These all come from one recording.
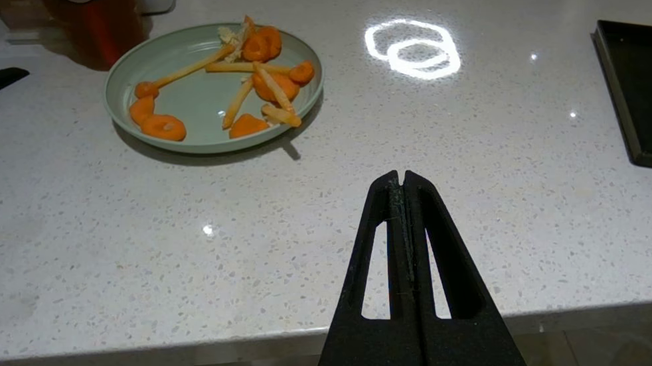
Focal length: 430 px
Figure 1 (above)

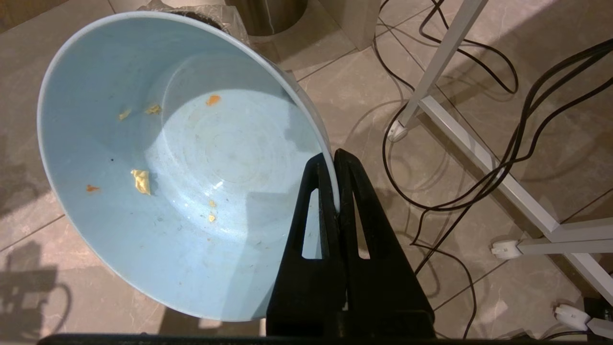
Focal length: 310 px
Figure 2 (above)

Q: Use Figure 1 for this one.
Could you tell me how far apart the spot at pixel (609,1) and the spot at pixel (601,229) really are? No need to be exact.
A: 44cm
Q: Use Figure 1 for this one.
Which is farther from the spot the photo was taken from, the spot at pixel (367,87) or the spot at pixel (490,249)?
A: the spot at pixel (367,87)
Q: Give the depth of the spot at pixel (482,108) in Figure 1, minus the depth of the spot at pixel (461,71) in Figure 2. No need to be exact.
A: -35cm
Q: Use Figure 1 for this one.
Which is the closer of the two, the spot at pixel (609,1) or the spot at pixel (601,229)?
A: the spot at pixel (601,229)
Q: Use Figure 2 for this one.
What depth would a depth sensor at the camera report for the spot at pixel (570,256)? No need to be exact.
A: 51cm
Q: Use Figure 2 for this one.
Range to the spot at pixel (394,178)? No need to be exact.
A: 71cm
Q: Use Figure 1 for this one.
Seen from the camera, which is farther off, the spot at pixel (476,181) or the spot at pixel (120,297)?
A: the spot at pixel (476,181)
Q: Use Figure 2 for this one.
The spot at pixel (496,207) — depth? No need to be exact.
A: 69cm
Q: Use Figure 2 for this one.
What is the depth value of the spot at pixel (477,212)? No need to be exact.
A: 68cm
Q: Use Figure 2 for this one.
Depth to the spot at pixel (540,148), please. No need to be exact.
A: 72cm
